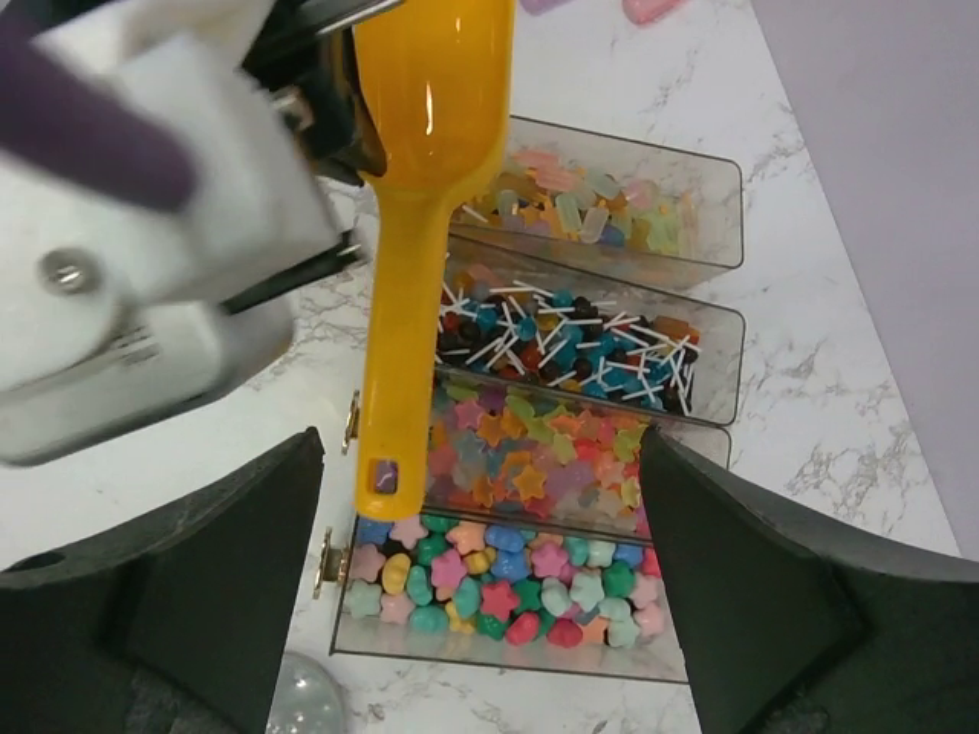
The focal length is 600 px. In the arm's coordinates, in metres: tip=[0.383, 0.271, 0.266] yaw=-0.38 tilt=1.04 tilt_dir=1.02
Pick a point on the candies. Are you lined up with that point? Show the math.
Candies: at (505, 589)
Where the gripper would land if lowered straight down: (430, 455)
Gap right in the picture ≈ 0.074 m
Gap up in the picture ≈ -0.079 m
Picture right, in the arm's axes = (cos(yaw), sin(yaw)) = (cos(-0.38), sin(-0.38)) = (0.929, -0.371)
Picture up, in the arm's axes = (-sin(yaw), cos(yaw)) = (0.371, 0.929)
Move = gap right × picture right + gap up × picture up = 0.074 × (0.929, -0.371) + (-0.079) × (0.371, 0.929) = (0.039, -0.101) m
Target = tip + move = (0.383, 0.271) + (0.039, -0.101) = (0.422, 0.170) m
Distance to move = √(0.039² + (-0.101)²) = 0.108 m
Lined up (within 0.02 m)? 0.108 ≥ 0.02, so no
